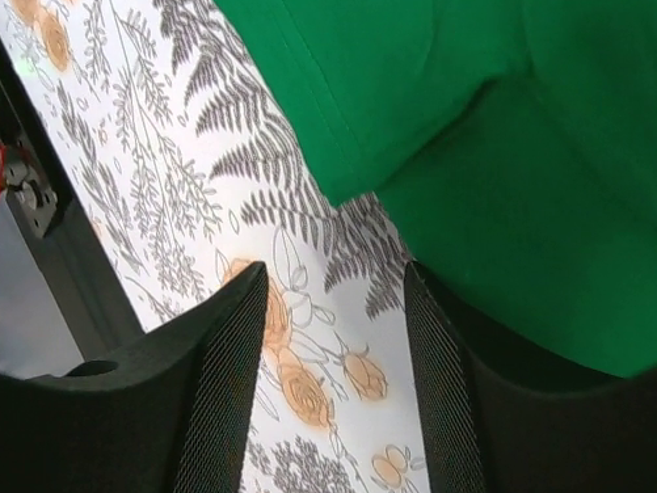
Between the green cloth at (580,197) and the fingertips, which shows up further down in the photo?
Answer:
The fingertips.
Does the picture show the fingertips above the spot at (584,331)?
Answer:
Yes.
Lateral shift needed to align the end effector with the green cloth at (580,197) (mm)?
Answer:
51 mm to the right.
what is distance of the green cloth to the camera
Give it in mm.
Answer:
105 mm.
